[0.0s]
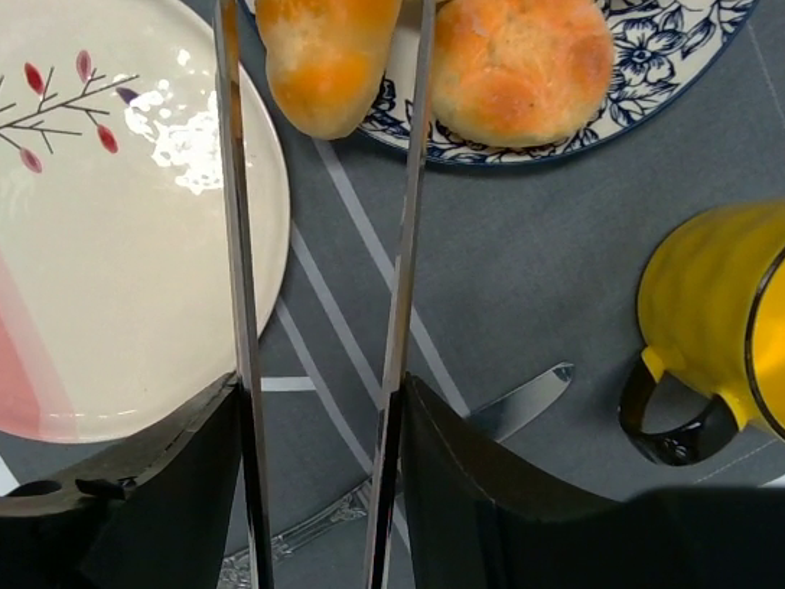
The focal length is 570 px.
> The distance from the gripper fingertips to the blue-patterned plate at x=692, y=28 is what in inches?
8.2 in
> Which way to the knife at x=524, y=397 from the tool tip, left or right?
right
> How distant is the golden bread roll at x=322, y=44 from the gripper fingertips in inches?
4.5 in
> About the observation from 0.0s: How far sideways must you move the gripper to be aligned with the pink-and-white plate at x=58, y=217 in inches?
left 4.9 in
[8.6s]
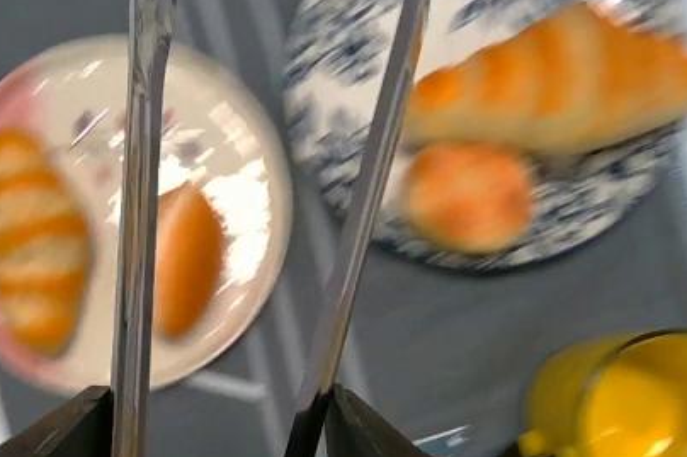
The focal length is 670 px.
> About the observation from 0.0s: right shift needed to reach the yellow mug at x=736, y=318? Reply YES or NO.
YES
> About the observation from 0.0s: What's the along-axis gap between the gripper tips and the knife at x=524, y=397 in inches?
2.3 in
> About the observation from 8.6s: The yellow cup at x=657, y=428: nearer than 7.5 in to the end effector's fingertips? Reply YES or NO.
NO
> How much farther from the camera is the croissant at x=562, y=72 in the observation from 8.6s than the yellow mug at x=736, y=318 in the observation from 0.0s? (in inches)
5.3 in
